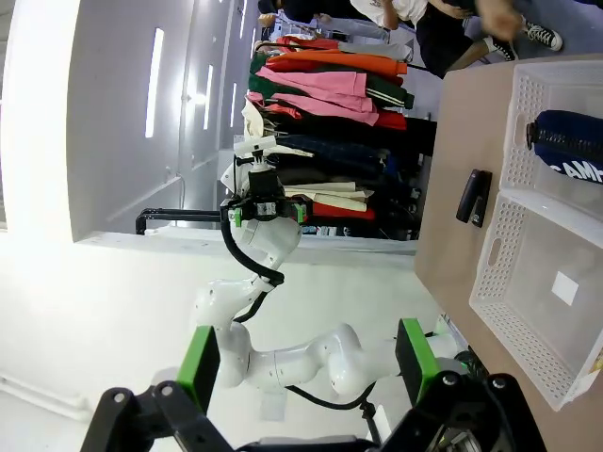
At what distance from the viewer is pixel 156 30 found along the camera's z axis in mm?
2430

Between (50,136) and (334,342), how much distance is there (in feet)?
6.227

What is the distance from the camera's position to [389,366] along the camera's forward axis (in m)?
0.877

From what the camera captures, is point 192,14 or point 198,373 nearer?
point 198,373

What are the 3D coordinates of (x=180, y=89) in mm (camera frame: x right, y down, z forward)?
(-1338, -1541, 3328)

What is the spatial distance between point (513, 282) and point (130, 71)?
2.730 metres

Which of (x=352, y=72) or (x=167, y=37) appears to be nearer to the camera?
(x=352, y=72)

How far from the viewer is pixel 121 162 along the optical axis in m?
2.313

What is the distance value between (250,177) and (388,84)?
1391 millimetres

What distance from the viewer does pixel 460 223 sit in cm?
75.0

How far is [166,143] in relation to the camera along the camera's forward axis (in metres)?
3.182

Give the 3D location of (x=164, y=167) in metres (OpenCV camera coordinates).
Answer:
(-1.409, -0.655, 3.225)

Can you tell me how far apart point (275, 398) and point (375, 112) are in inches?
77.94

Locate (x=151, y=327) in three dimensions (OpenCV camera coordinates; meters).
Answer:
(-0.918, 0.575, 1.866)

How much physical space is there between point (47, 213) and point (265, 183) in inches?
72.34

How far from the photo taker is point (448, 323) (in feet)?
3.297

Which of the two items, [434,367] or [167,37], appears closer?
[434,367]

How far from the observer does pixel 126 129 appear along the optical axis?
232.6 cm

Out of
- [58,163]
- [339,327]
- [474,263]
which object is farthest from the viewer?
[58,163]

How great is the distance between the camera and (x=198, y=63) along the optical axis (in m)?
3.720

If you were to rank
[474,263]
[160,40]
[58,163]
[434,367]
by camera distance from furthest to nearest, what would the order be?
1. [160,40]
2. [58,163]
3. [474,263]
4. [434,367]

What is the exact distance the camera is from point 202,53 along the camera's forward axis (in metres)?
3.788

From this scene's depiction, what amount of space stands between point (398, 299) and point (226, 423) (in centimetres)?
156.8
